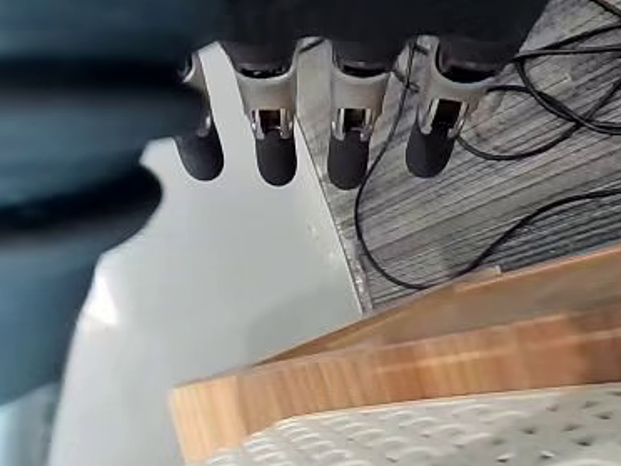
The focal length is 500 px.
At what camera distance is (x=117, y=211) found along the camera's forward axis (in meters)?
0.052

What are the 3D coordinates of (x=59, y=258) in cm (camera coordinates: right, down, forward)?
(-2.3, 0.2, 4.9)

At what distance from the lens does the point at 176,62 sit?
47 mm

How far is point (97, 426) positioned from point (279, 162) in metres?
0.359

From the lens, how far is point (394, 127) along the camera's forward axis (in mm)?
612

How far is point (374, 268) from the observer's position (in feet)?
2.239

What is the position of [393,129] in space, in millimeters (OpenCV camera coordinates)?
(103, -129, 614)

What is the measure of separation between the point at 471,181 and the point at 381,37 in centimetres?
51.5

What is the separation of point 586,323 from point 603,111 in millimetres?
414

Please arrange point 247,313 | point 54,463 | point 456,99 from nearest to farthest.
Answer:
1. point 456,99
2. point 54,463
3. point 247,313

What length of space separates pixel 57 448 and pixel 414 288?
1.345ft

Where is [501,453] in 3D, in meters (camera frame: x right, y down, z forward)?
(0.036, 0.041, 0.092)

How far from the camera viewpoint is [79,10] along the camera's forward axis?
0.036 m

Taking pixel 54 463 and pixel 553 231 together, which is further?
pixel 553 231

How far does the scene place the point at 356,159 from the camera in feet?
0.626

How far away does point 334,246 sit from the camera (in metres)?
0.707

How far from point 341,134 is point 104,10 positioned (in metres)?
0.149

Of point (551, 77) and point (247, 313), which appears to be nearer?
point (551, 77)

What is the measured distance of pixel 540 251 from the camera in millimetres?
518

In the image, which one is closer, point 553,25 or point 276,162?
point 276,162

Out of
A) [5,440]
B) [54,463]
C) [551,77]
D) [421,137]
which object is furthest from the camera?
[551,77]

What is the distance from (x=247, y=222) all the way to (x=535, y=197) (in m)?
0.329

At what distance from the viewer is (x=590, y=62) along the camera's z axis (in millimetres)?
444
